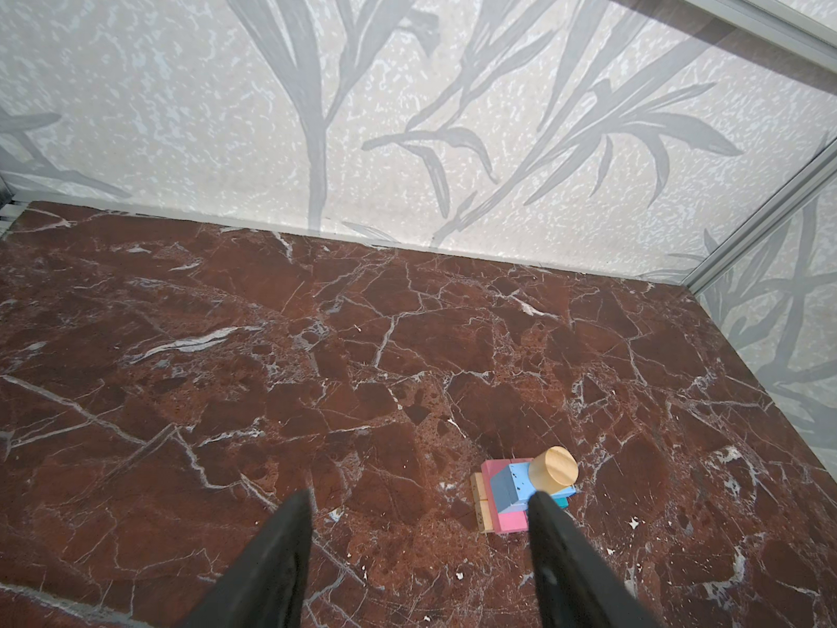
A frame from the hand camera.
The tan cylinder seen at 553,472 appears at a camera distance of 0.29 m.
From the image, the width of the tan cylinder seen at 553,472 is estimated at 0.04 m.
